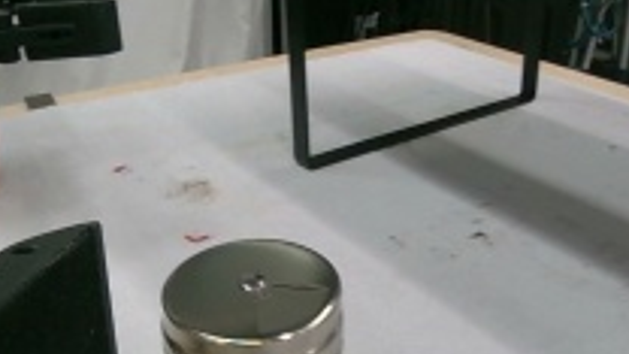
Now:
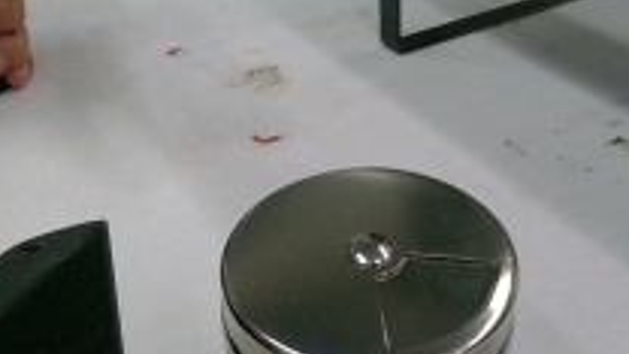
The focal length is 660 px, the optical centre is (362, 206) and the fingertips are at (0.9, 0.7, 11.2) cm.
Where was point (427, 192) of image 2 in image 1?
[293, 251]
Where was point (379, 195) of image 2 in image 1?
[261, 253]
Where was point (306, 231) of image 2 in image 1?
[216, 273]
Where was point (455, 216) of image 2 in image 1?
[308, 263]
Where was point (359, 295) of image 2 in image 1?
[246, 306]
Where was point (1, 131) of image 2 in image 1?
out of view
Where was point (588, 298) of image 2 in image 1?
[443, 349]
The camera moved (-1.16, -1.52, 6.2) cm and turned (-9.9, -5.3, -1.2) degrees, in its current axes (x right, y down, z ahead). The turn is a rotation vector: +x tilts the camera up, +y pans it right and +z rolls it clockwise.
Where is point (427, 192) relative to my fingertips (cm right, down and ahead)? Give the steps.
Same point in image 1: (293, 251)
Lens distortion: small
With the camera's turn undone = (293, 251) rotated by (9.9, 5.3, 1.2) degrees = (355, 136)
Disparity in x = 355 - 427 = -72 px
Pixels from centre = 355 - 362 = -7 px
Depth = (focal length × move right - pixels from centre × move ahead) / disparity = (660 × (-1.16) - (-7) × 6.2) / (-72) = (-765.6 - (-43.4)) / (-72) = -722.2 / (-72) = 10.0 cm
Right of the camera = (x - centre x) × depth / focal length = (427 - 362) × 10.0 / 660 = 1.0 cm
Down from the camera = (y - centre y) × depth / focal length = (192 - 206) × 10.0 / 660 = -0.2 cm
From the fingertips = (right, down, depth) - fingertips = (1.0, -0.2, 10.0) - (0.9, 0.7, 11.2) = (0.1, -0.9, -1.2) cm
Between the fingers? maybe
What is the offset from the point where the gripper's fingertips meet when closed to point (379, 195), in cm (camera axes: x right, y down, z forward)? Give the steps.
Same point in image 1: (261, 253)
Lens distortion: small
With the camera's turn undone = (261, 253) rotated by (9.9, 5.3, 1.2) degrees = (323, 137)
Disparity in y = 137 - 195 = -58 px
Pixels from centre = 137 - 206 = -69 px
Depth = (focal length × move down - pixels from centre × move ahead) / disparity = (660 × (-1.52) - (-69) × 6.2) / (-58) = (-1003.2 - (-427.8)) / (-58) = -575.4 / (-58) = 9.9 cm
Right of the camera = (x - centre x) × depth / focal length = (379 - 362) × 9.9 / 660 = 0.3 cm
Down from the camera = (y - centre y) × depth / focal length = (195 - 206) × 9.9 / 660 = -0.2 cm
From the fingertips = (right, down, depth) - fingertips = (0.3, -0.2, 9.9) - (0.9, 0.7, 11.2) = (-0.6, -0.9, -1.3) cm
Between the fingers? maybe
